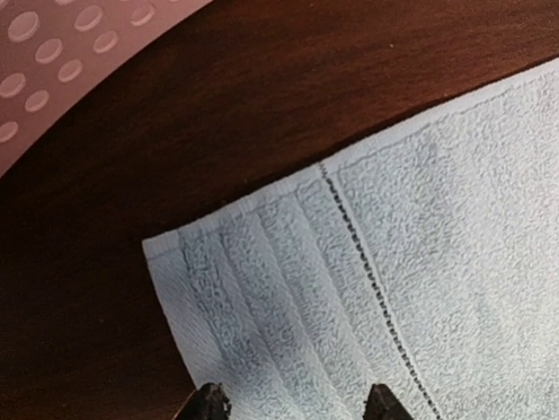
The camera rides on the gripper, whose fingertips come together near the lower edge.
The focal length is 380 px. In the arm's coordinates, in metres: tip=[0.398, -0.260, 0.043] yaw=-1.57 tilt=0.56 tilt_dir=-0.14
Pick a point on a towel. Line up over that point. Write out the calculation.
Towel: at (452, 262)
Spot straight below the gripper: (286, 371)
Gap right in the image ≈ 0.061 m
Gap up in the image ≈ 0.037 m
Image right, in the arm's axes = (cos(yaw), sin(yaw)) = (cos(-1.57), sin(-1.57)) = (0.001, -1.000)
Image up, in the arm's axes = (-sin(yaw), cos(yaw)) = (1.000, 0.001)
Move = gap right × image right + gap up × image up = 0.061 × (0.001, -1.000) + 0.037 × (1.000, 0.001) = (0.037, -0.061) m
New position = tip + move = (0.398, -0.260) + (0.037, -0.061) = (0.435, -0.321) m
Length of the move = √(0.037² + (-0.061)²) = 0.071 m
Lined up already (within 0.02 m)? 0.071 ≥ 0.02, so no
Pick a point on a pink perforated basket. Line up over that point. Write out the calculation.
Pink perforated basket: at (34, 11)
Spot straight below the gripper: (286, 371)
Gap right in the image ≈ -0.068 m
Gap up in the image ≈ 0.097 m
Image right, in the arm's axes = (cos(yaw), sin(yaw)) = (cos(-1.57), sin(-1.57)) = (0.001, -1.000)
Image up, in the arm's axes = (-sin(yaw), cos(yaw)) = (1.000, 0.001)
Move = gap right × image right + gap up × image up = -0.068 × (0.001, -1.000) + 0.097 × (1.000, 0.001) = (0.097, 0.068) m
New position = tip + move = (0.398, -0.260) + (0.097, 0.068) = (0.495, -0.192) m
Length of the move = √(0.097² + 0.068²) = 0.118 m
Lined up already (within 0.02 m)? 0.118 ≥ 0.02, so no
